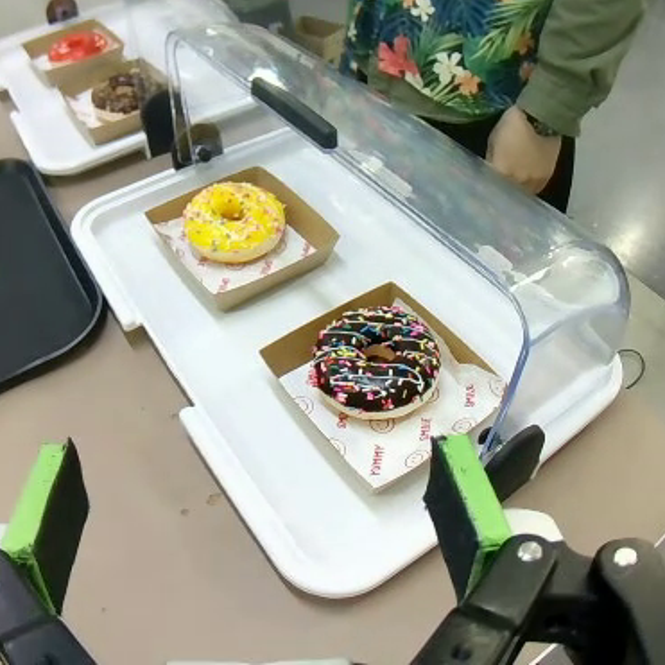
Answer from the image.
Between the donut at (377, 355) and the square brown cardboard holder at (302, 215), the distance is 7.6 inches.
In the depth comparison of the donut at (377, 355) and the square brown cardboard holder at (302, 215), the closer one is the donut.
The estimated width of the donut at (377, 355) is 3.6 inches.
